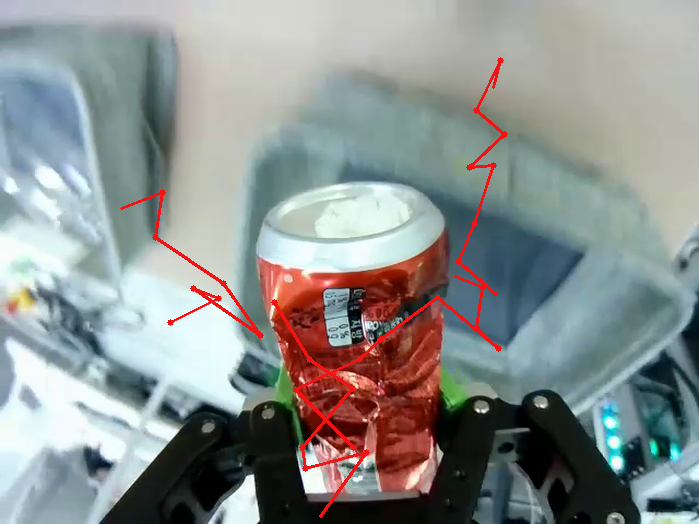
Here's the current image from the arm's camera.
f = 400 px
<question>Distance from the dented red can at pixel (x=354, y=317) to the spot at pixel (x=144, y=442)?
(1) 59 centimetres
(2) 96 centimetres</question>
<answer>(2) 96 centimetres</answer>
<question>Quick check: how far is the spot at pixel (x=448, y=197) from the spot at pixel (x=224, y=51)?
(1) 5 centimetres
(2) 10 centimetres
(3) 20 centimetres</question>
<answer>(3) 20 centimetres</answer>
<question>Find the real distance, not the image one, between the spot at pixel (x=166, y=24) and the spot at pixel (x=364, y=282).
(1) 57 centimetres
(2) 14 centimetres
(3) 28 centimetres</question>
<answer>(3) 28 centimetres</answer>
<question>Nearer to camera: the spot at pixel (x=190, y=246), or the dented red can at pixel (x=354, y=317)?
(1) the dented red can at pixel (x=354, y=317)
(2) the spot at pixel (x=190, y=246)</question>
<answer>(1) the dented red can at pixel (x=354, y=317)</answer>
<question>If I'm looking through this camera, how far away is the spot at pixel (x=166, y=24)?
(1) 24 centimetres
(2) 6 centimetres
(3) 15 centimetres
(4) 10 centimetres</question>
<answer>(1) 24 centimetres</answer>
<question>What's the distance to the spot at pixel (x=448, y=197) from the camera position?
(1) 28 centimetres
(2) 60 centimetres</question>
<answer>(1) 28 centimetres</answer>
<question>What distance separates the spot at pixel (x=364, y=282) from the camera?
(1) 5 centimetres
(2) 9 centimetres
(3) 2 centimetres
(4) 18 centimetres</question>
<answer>(2) 9 centimetres</answer>
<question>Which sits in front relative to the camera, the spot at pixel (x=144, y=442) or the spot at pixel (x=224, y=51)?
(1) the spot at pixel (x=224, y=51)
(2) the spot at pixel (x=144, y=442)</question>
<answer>(1) the spot at pixel (x=224, y=51)</answer>
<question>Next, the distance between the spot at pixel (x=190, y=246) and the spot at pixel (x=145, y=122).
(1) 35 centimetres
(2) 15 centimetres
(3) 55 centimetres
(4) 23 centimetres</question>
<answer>(2) 15 centimetres</answer>
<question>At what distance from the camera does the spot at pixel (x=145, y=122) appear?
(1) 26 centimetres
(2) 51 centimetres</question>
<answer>(1) 26 centimetres</answer>
